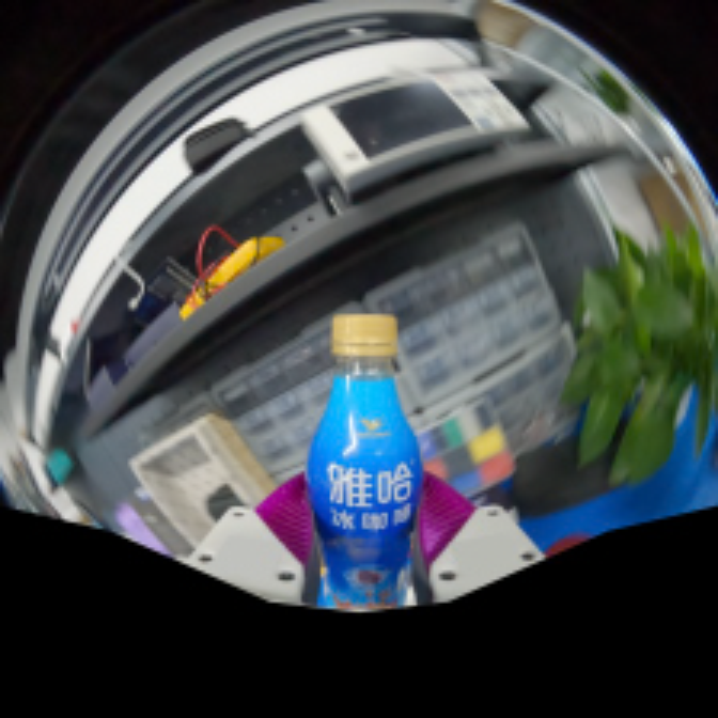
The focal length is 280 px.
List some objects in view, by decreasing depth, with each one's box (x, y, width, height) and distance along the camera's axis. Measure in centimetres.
- black object: [205, 484, 39, 38]; 35.8 cm
- black object: [513, 439, 99, 80]; 28.1 cm

